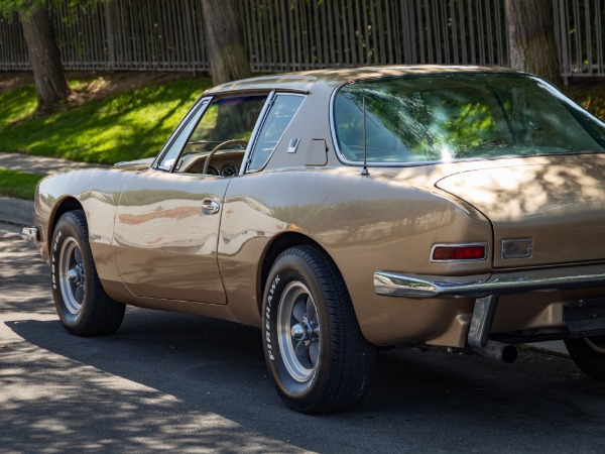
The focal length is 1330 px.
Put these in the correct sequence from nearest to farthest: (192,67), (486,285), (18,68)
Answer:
(486,285), (192,67), (18,68)

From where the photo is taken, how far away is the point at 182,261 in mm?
7266

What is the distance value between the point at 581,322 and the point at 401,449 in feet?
3.19

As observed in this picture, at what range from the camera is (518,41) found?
1174 cm

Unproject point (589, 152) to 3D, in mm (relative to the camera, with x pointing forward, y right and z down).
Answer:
(6473, 1398, -361)

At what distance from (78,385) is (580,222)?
289 cm

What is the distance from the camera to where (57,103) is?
2473 cm

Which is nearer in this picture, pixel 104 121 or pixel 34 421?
pixel 34 421

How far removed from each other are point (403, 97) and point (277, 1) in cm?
1640

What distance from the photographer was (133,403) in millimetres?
6680

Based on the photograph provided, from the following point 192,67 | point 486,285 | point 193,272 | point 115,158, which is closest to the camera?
point 486,285

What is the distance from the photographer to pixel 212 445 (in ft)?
19.2

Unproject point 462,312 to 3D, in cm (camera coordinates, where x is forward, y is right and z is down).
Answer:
(569, 68, 36)

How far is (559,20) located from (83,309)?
35.4 feet

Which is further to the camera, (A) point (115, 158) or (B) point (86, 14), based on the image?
(B) point (86, 14)

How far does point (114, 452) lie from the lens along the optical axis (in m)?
5.79

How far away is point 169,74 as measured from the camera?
2484 centimetres

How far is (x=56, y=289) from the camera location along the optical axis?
865 centimetres

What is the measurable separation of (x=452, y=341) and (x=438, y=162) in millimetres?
881

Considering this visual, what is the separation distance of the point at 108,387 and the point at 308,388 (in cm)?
132

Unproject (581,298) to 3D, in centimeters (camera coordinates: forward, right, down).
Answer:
(581, 122, 31)

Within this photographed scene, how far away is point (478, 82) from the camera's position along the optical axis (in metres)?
6.96

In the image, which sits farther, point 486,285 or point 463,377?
point 463,377
